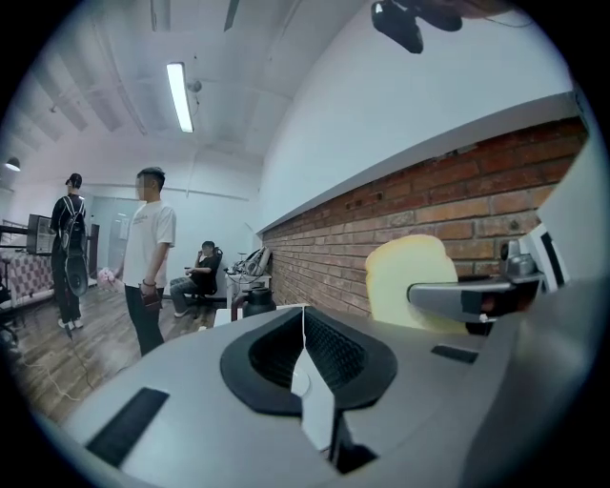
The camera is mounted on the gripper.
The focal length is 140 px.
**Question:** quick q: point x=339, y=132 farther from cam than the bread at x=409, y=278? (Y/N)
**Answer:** Y

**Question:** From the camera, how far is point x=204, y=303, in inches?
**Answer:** Estimated at 89.1 inches.

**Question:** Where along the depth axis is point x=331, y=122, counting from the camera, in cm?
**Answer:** That's 67.5 centimeters.

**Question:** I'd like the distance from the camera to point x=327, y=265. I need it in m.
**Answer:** Roughly 0.865 meters.

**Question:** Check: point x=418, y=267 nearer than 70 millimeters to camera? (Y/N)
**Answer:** N

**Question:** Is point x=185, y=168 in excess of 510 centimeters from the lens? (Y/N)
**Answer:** N

